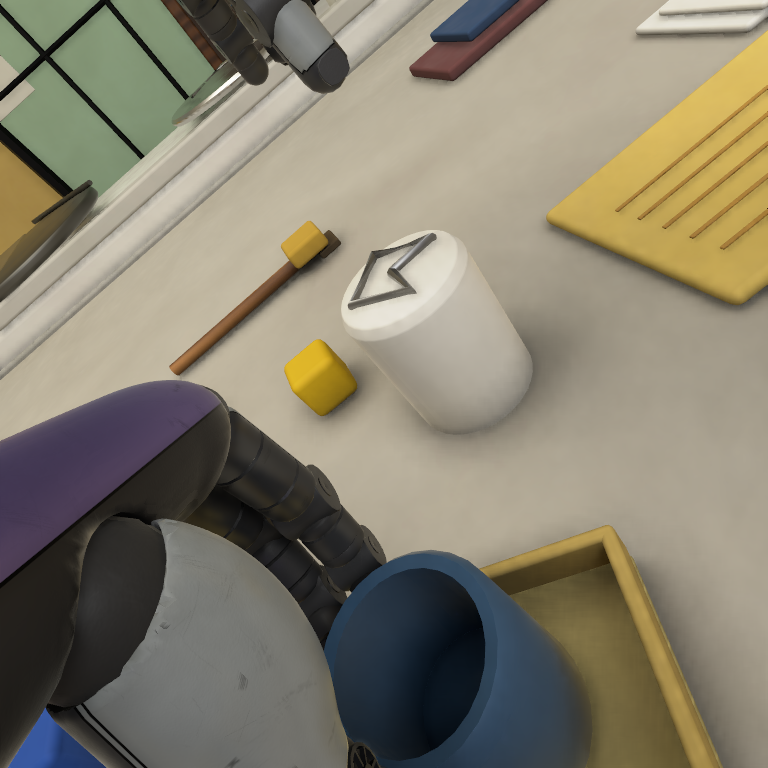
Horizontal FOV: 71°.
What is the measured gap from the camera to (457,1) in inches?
48.26

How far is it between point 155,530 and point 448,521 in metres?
0.282

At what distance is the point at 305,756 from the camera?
125 mm

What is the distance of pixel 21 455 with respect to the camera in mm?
115

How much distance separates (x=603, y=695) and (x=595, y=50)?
75.4 centimetres

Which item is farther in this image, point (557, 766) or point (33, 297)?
point (33, 297)

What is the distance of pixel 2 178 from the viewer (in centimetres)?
238.7

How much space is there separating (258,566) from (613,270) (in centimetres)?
40.7

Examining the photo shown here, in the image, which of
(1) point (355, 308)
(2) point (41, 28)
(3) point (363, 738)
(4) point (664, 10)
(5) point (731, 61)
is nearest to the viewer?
(3) point (363, 738)

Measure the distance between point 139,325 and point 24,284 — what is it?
1.878 ft

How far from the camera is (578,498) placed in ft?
1.122

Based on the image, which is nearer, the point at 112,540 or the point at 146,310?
the point at 112,540

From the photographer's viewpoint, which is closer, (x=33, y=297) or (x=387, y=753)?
(x=387, y=753)

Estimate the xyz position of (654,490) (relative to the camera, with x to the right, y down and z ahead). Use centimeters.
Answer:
(16.0, 6.3, 31.9)

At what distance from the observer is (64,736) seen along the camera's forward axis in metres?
0.394

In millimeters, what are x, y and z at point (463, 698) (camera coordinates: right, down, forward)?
(41, 162, 277)

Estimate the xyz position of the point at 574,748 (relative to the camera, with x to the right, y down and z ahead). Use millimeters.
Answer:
(83, 159, 234)

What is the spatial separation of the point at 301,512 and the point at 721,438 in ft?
0.810

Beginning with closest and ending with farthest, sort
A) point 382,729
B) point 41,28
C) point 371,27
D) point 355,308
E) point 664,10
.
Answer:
point 382,729 < point 355,308 < point 664,10 < point 371,27 < point 41,28

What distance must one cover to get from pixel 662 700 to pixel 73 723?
254 mm

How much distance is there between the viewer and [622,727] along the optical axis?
0.834ft

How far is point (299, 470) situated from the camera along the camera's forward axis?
0.818ft

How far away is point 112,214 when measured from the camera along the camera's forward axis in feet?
4.535
